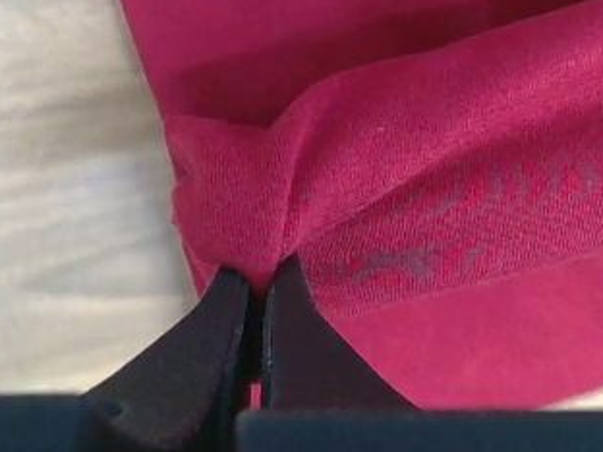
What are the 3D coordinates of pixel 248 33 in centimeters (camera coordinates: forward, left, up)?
(18.3, 1.3, 4.7)

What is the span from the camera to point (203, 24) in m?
0.179

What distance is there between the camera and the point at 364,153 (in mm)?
162

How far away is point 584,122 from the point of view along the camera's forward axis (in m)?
0.192

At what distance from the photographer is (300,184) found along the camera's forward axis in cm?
15.2

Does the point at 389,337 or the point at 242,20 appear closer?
the point at 242,20

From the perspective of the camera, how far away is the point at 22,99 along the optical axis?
0.178 meters

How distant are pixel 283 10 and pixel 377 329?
0.104 meters

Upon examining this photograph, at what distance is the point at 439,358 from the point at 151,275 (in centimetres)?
9.9

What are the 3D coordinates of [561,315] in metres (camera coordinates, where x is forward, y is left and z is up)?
(0.263, -0.089, -0.031)

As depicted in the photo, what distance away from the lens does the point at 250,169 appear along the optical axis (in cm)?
14.8

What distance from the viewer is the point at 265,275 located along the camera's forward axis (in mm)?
127

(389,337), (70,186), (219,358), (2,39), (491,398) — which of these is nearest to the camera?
(219,358)

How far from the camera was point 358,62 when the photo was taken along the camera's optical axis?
0.635 feet

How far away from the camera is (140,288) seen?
21.3cm

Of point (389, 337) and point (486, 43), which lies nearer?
point (486, 43)

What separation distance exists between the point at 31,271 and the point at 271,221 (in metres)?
0.091

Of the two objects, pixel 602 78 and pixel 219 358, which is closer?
pixel 219 358

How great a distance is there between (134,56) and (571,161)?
0.366 ft

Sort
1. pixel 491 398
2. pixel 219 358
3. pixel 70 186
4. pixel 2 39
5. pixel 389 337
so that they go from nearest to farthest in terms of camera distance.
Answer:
pixel 219 358 → pixel 2 39 → pixel 70 186 → pixel 389 337 → pixel 491 398

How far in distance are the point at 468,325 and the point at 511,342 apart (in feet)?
0.066

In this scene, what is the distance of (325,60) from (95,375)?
112mm

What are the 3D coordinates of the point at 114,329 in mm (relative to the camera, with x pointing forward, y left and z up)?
(217, 53, -29)
